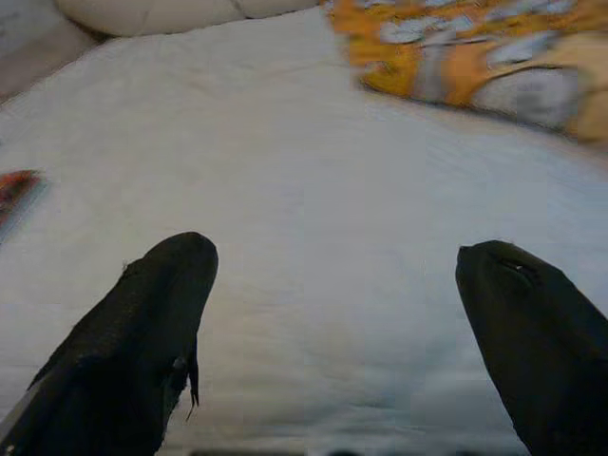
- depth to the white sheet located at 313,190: 422 mm
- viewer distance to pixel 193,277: 86 mm
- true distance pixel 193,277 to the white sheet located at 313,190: 342 mm
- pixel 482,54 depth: 488 mm
